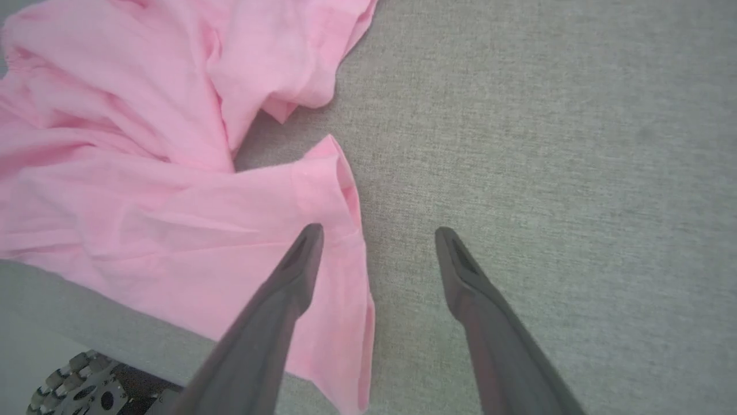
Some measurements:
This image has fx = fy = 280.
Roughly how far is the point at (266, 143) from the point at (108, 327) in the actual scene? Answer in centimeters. 16.6
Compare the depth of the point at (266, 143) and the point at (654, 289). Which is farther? point at (266, 143)
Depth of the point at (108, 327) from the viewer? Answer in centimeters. 18.3
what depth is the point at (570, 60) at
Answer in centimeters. 12.9
